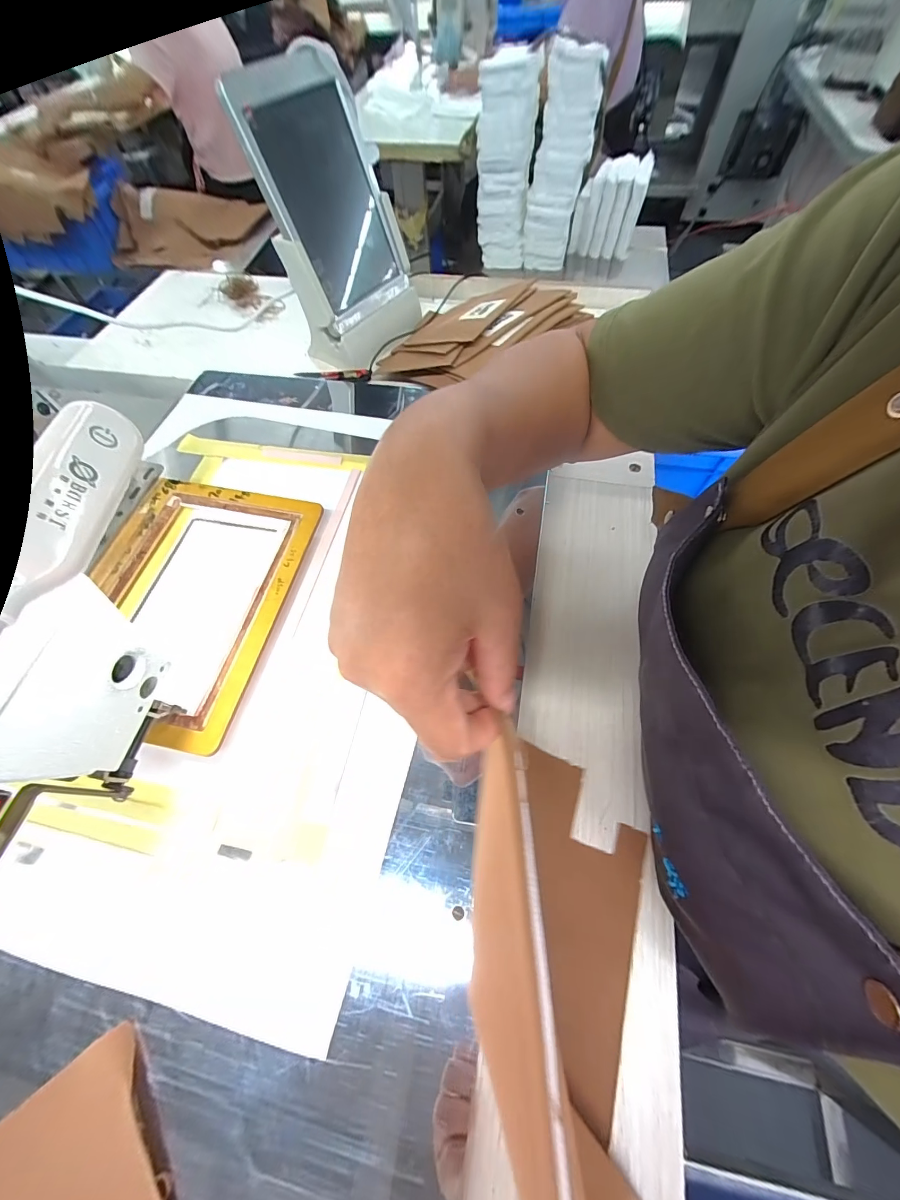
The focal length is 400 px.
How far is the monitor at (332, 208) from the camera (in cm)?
47.4
